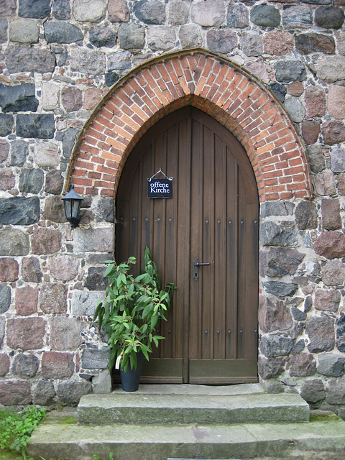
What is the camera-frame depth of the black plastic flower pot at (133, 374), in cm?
381.8
